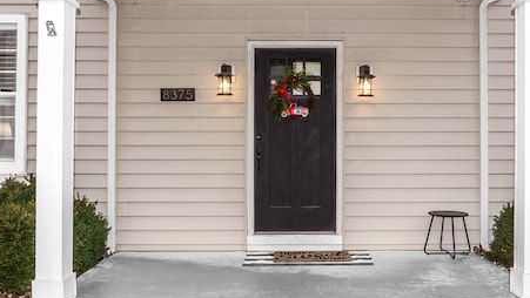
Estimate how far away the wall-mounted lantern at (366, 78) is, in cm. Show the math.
Endpoints: (366, 64), (366, 97)
True size ≈ 32.3 cm
Size in pixels = 97 - 64 = 33 px
Focal length ≈ 660 px
Distance from the camera = focal length · true size / size in pixels = 660 · 32.3 / 33 = 646.0 cm
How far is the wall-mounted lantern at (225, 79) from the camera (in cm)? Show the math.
Endpoints: (224, 63), (224, 95)
True size ≈ 31.9 cm
Size in pixels = 95 - 63 = 32 px
Distance from the camera = focal length · true size / size in pixels = 660 · 31.9 / 32 = 657.9 cm
